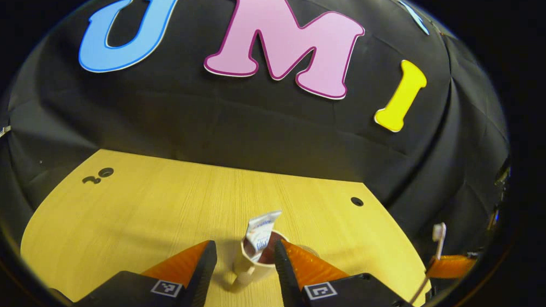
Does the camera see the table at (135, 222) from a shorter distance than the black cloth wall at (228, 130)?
yes
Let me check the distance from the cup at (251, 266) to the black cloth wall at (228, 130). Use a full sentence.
Measured point to point, the cup at (251, 266) and the black cloth wall at (228, 130) are 37.1 centimeters apart.
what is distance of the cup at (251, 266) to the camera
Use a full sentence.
Along the camera's viewing axis, the cup at (251, 266) is 18.3 centimeters out.
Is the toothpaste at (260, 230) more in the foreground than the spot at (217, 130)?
yes
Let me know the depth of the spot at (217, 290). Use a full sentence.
The estimated depth of the spot at (217, 290) from the camera is 18.2 centimeters.
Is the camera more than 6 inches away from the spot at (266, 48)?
yes
